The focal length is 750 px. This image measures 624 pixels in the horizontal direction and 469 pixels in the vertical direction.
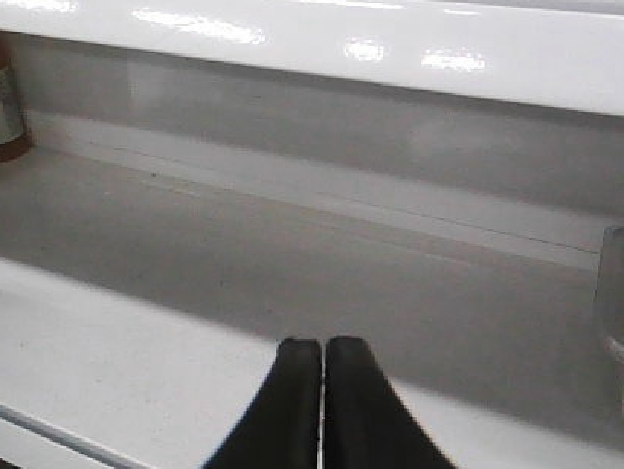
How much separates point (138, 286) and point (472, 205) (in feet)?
0.992

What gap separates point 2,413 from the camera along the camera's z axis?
20.80 inches

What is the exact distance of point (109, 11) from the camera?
30.7cm

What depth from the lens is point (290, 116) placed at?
0.729 metres

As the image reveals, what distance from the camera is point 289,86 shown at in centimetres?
71.5

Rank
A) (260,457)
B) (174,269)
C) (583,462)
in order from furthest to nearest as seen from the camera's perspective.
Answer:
(174,269) → (583,462) → (260,457)

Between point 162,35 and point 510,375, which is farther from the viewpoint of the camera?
point 510,375

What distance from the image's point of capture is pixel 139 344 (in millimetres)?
579

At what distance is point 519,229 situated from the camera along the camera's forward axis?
661 mm

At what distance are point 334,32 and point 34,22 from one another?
5.74 inches

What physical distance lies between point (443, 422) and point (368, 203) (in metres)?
0.280

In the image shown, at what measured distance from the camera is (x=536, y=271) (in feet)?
2.119

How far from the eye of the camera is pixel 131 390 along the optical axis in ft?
1.751

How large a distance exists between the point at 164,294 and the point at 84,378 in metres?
0.114

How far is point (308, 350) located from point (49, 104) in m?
0.861

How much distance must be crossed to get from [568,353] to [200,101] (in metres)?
0.441

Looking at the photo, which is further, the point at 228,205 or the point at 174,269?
the point at 228,205

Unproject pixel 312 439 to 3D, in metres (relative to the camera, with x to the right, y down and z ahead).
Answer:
(0.000, 0.024, 0.089)

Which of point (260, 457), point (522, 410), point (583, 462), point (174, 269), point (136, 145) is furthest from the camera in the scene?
point (136, 145)

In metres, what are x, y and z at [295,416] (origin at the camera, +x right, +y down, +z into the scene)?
(-0.002, 0.022, 0.092)

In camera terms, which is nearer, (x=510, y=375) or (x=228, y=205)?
(x=510, y=375)

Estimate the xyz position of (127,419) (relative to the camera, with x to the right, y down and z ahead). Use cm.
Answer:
(-12.2, 12.2, 50.8)

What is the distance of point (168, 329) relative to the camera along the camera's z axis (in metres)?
0.596
